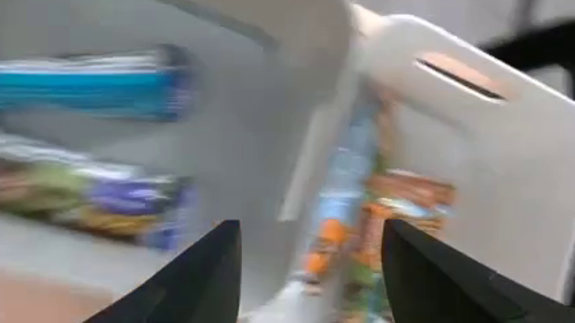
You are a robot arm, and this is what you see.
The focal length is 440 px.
The blue bar at <35, 88> is the target. How far do I shift sideways and vertically to align? Answer in millimeters. Just the number. Positive means left and up.
+115, +19
Side offset from my fingertips to the greenish bar at <28, 181>? Answer in millimeters. Just the number. Count left as positive.
+114
160mm forward along the gripper axis — would that still leave it short of the blue bar at <35, 88>?
No
